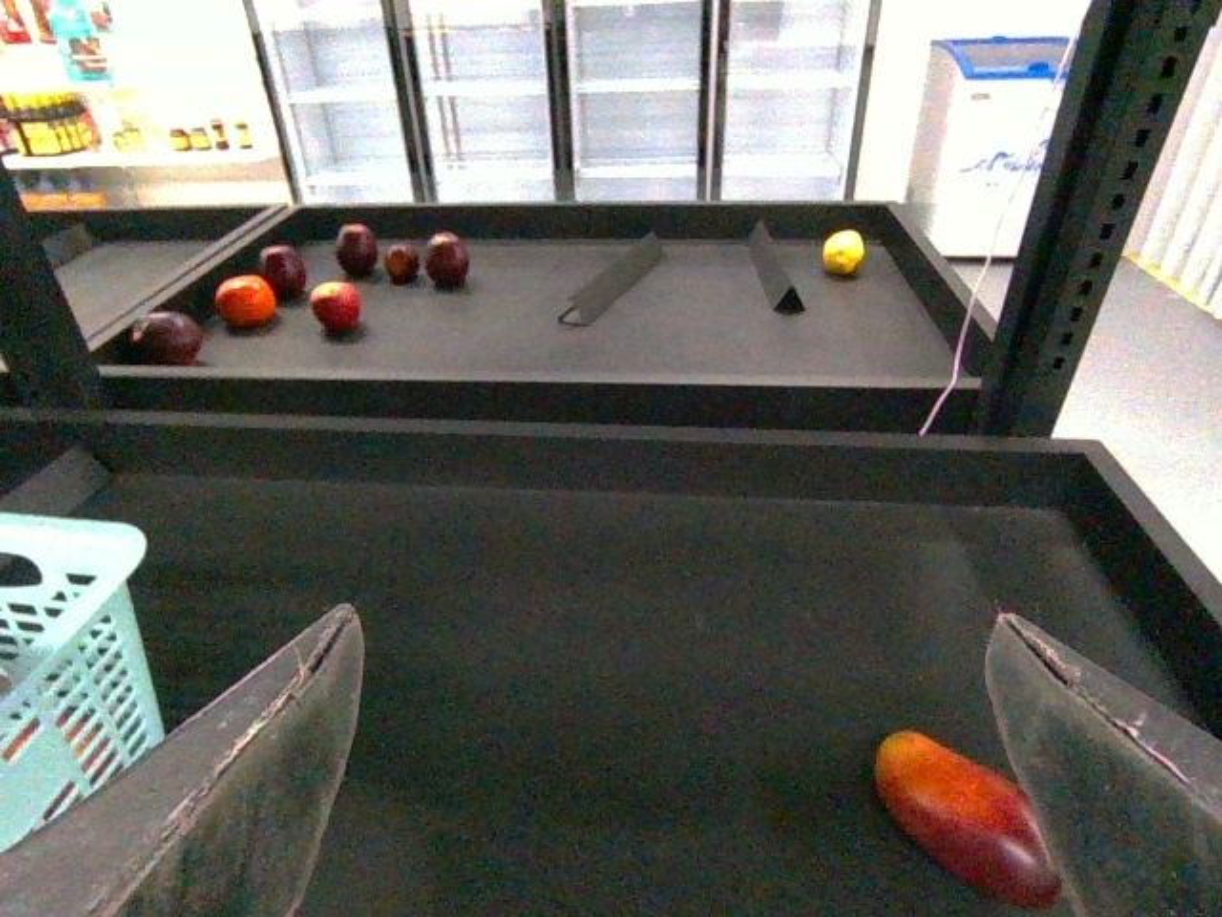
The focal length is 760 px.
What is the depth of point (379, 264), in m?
1.382
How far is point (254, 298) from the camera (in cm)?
114.2
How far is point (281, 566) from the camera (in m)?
0.738
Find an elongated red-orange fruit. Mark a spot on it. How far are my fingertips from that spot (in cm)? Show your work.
Where the fingertips would meet: pixel (671, 638), depth ≈ 10.0 cm
Elongated red-orange fruit: pixel (965, 816), depth ≈ 46.5 cm
Forward = object depth - fingertip depth = 46.5 - 10.0 = 36.5 cm
Right of the fingertips ≈ 21.0 cm
Down from the fingertips ≈ 19.3 cm
Total distance = √(forward² + right² + down²) = √(36.5² + 21.0² + 19.3²) = 46.3 cm
